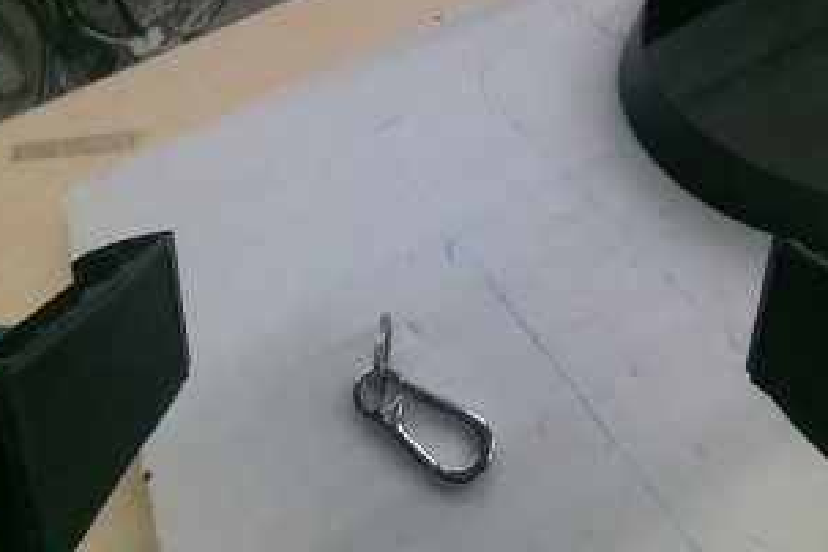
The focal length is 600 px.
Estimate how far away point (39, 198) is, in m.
0.279
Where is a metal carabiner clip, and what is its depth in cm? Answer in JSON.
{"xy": [373, 381], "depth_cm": 19.7}
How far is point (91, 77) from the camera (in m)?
1.210
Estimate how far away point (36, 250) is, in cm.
26.2
